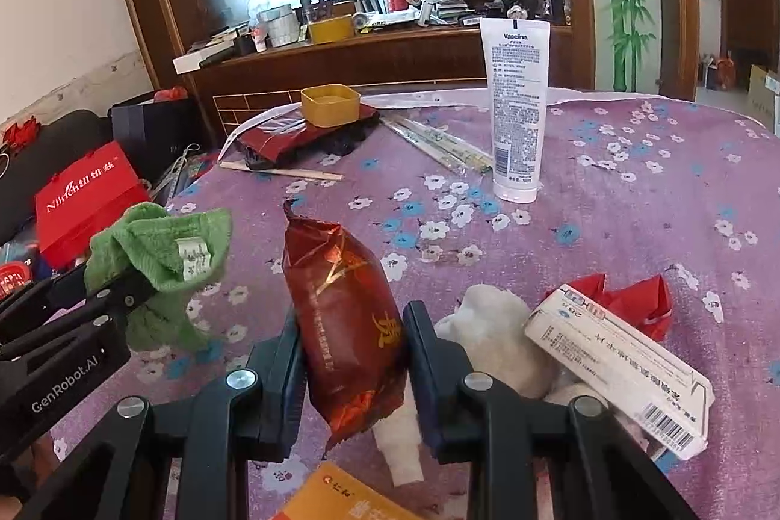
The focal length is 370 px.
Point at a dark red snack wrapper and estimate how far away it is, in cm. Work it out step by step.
Location: (337, 280)
Endpoints: (299, 328), (398, 307)
Size in the image = sqrt((398 - 299)**2 + (328 - 307)**2) = 101 px
Real size ~ 2.9 cm
Distance from the camera = focal length * real size / size in the image = 370 * 2.9 / 101 = 10.6 cm
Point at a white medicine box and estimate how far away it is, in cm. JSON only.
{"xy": [620, 370], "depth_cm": 11.6}
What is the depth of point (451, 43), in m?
0.68
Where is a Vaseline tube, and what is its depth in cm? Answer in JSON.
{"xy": [515, 99], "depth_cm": 26.9}
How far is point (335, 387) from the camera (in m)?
0.09
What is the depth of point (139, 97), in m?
1.21
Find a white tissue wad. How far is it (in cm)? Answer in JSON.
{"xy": [500, 340], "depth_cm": 15.4}
